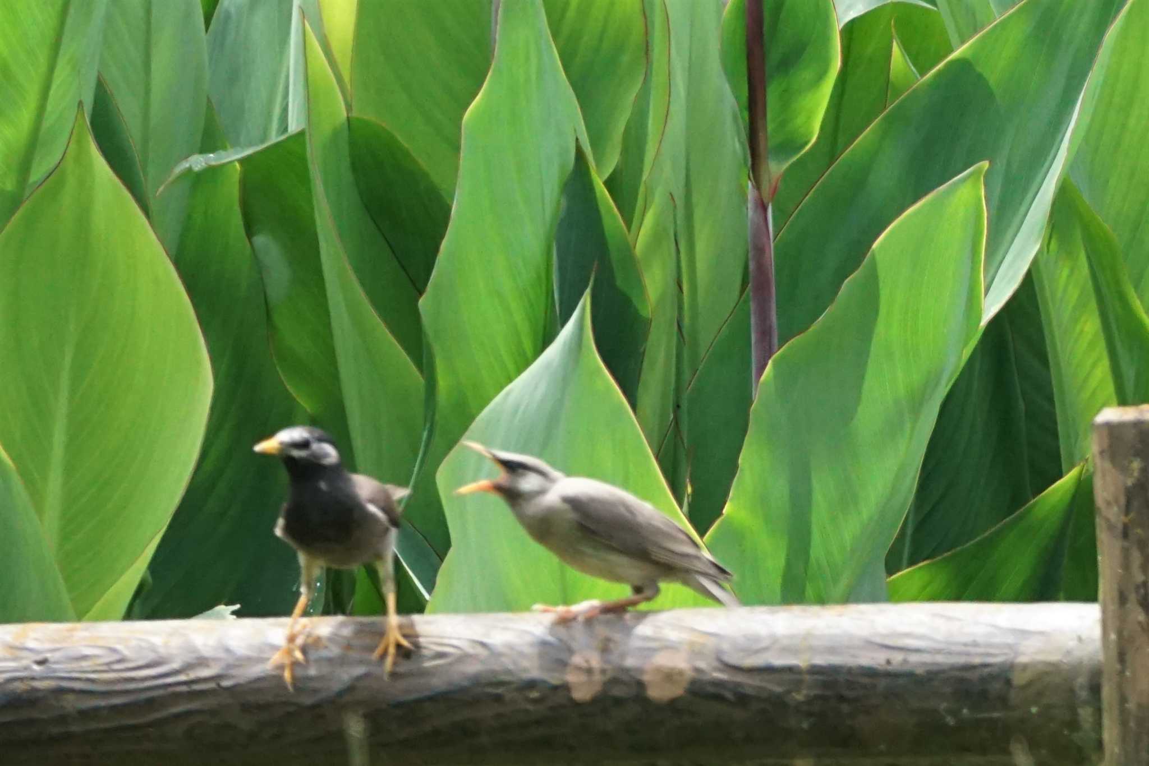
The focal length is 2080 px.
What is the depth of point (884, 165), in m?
1.572
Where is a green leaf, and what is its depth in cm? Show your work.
Location: (350, 307)
Endpoints: (304, 31), (401, 555)
Span in the image = sqrt((401 - 304)^2 + (555 - 31)^2) = 533 px
Actual span: about 40.0 cm
Depth = focal length * actual span / span in the image = 2080 * 40.0 / 533 = 156.1 cm
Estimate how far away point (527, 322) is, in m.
1.429
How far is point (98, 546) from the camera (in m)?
1.437
